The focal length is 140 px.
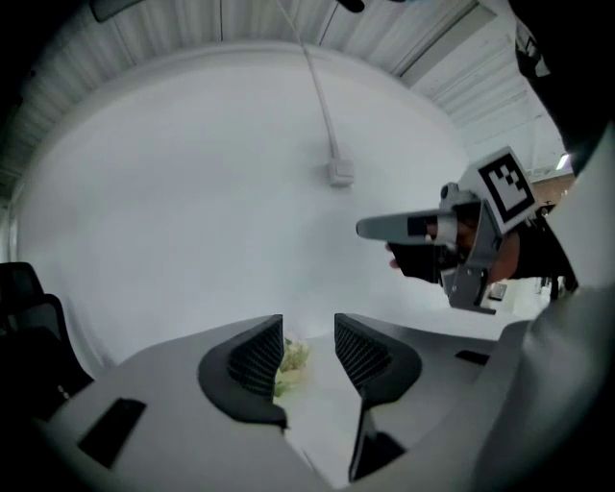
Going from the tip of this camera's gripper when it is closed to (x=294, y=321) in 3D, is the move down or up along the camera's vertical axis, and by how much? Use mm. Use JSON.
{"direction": "down", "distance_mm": 193}

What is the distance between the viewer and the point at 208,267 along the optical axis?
14.55 inches

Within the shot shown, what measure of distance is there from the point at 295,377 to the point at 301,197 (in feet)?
1.576

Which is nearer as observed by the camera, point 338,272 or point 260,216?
point 260,216

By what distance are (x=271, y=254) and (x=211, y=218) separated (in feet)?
0.678

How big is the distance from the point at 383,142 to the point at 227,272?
0.846m

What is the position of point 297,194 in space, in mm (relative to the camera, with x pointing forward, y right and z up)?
(446, -33, 163)

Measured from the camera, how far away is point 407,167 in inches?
23.67

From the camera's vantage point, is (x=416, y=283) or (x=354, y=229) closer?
(x=354, y=229)

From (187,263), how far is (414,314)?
3.140ft

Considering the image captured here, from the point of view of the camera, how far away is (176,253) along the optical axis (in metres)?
0.342

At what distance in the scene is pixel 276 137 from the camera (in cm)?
43.0

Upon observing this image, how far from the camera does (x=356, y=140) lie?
0.517 metres

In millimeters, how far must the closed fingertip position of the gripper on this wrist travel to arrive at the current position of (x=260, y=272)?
337

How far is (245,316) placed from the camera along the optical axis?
394 mm

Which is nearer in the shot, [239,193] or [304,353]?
[304,353]

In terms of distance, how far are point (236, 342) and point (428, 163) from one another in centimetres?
112.2

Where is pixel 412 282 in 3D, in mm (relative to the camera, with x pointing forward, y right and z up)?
(588, 497, -178)

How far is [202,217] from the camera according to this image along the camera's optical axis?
0.367 meters

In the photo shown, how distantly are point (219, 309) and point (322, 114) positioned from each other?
2.664 feet

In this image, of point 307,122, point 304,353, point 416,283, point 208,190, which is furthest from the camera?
point 416,283

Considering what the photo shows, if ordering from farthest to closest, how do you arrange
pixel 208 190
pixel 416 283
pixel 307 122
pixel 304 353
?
pixel 416 283 → pixel 307 122 → pixel 208 190 → pixel 304 353

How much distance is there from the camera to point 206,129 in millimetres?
362

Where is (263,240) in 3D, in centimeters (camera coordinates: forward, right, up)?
(41.7, -12.9, 1.4)

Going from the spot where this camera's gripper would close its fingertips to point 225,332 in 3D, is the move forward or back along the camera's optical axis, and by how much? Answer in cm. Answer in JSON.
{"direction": "back", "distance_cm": 5.0}

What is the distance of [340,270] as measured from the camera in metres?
0.483

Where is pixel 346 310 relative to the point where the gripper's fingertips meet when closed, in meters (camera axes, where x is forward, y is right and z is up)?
(0.375, 0.131, -0.181)
